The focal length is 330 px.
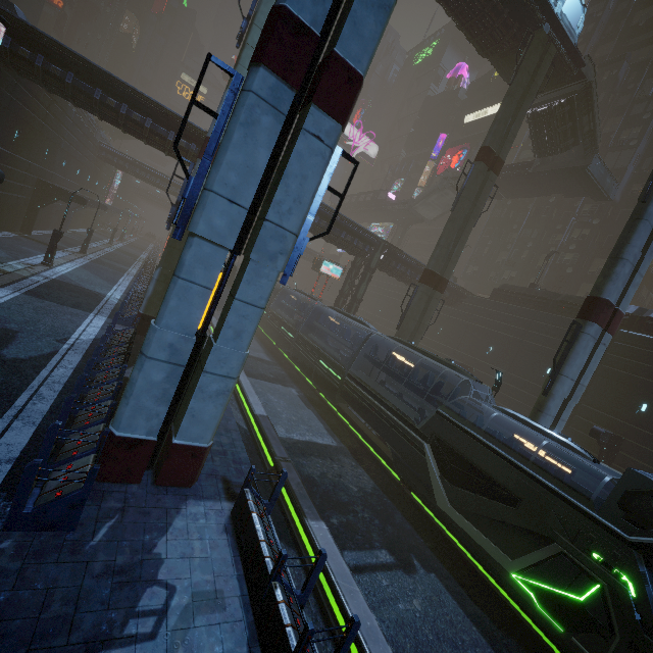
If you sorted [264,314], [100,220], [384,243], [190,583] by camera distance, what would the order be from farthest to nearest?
[100,220]
[264,314]
[384,243]
[190,583]

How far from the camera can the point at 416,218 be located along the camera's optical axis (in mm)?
52969

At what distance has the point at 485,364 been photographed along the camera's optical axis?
103 feet

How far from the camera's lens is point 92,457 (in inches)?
260

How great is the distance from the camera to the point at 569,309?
1069 inches

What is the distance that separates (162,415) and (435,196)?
50.0 metres

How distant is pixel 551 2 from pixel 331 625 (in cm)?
3607

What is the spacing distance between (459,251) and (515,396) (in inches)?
552

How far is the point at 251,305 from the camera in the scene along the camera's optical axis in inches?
290

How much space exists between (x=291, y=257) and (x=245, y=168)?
209 cm

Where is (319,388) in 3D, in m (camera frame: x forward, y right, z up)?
(21.39, -0.43, -4.04)

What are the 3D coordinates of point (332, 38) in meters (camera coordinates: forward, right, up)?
(7.08, 0.12, 6.25)

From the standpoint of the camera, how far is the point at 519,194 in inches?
1555

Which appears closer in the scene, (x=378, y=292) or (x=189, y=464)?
(x=189, y=464)

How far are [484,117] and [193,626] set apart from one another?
7285 cm

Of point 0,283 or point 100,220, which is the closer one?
point 0,283

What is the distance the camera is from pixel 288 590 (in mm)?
5871

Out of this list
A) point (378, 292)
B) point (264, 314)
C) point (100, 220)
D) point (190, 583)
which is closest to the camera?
point (190, 583)

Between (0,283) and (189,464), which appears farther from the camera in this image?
(0,283)

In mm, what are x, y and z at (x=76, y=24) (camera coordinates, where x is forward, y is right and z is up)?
(73500, -56388, 67873)

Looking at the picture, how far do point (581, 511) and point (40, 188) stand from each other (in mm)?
40612

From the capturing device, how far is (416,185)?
71.1 m

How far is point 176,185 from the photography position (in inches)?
1841
